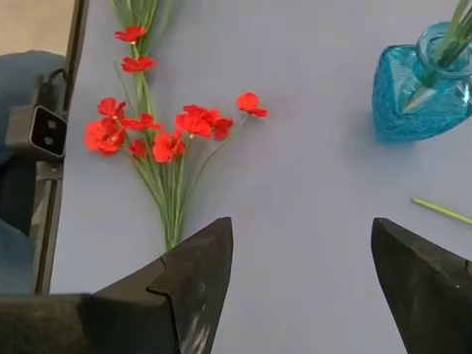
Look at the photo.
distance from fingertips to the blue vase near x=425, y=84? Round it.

7 inches

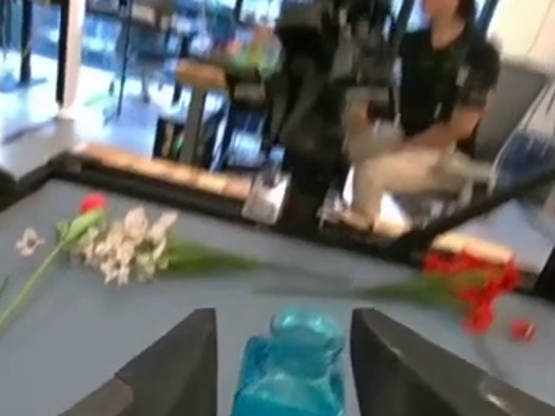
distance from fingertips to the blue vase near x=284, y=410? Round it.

8 inches

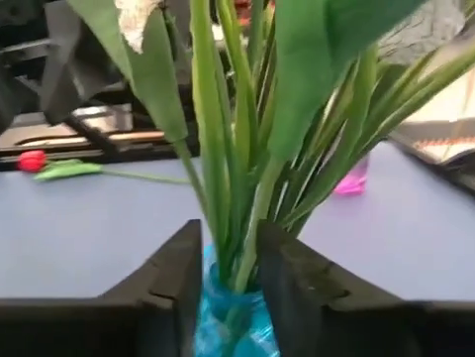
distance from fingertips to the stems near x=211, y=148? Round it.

1 inch

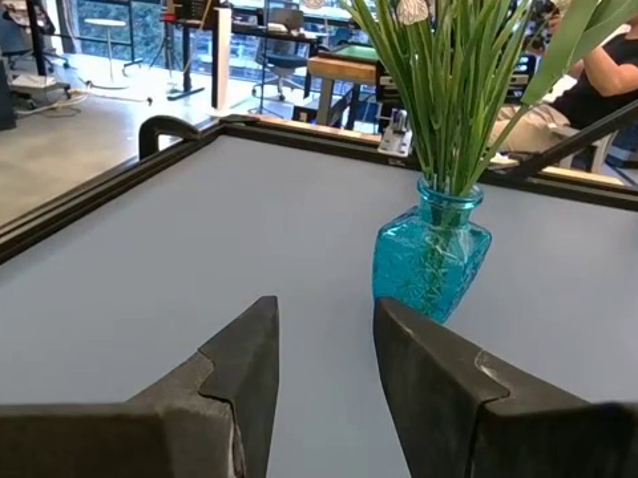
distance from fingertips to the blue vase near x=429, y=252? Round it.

8 inches

